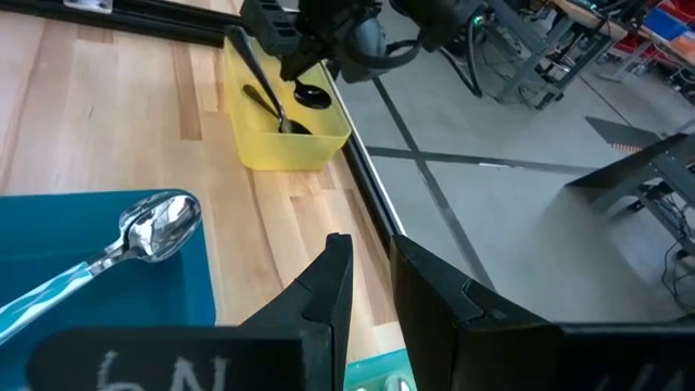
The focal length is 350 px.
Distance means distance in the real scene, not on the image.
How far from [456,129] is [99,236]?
8.005 feet

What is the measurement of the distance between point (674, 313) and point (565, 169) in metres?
1.13

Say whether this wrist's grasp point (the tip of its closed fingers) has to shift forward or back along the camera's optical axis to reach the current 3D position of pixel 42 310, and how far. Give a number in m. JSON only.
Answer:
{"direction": "forward", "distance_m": 0.115}

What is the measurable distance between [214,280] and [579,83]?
505.3 centimetres

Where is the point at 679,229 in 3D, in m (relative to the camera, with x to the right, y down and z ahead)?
(2.167, 0.231, 2.271)

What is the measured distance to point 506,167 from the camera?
240.3cm

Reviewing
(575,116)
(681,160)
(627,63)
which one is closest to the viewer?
(681,160)

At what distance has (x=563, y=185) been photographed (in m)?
2.56

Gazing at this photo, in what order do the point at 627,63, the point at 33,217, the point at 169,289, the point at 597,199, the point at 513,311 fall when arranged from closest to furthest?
1. the point at 513,311
2. the point at 33,217
3. the point at 169,289
4. the point at 597,199
5. the point at 627,63

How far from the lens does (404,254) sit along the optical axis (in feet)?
0.30

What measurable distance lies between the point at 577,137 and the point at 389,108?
2.04 metres

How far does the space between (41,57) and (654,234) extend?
3.48 metres

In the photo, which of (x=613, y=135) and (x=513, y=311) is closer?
(x=513, y=311)

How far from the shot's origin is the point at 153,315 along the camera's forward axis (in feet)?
0.91

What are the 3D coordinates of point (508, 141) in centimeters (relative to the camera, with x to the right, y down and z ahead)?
(122.9, -39.4, 264.8)

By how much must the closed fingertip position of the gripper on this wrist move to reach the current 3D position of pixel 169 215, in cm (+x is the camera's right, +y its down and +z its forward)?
(-14.1, -0.3, 15.4)

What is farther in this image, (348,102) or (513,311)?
(348,102)

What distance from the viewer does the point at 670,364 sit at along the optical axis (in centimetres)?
3.7

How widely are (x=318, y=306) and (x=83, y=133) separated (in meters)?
0.40

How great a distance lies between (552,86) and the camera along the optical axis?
10.468 feet

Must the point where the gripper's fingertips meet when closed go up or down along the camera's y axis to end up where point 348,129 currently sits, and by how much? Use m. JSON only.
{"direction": "up", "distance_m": 0.095}

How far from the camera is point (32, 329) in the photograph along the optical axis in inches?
9.62

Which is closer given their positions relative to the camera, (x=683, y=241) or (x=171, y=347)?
(x=171, y=347)

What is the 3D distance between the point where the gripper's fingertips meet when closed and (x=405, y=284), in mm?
20

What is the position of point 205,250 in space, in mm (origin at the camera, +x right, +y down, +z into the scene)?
(-101, 41, 256)

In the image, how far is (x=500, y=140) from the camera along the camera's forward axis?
2608mm

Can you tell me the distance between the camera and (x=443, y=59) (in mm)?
3190
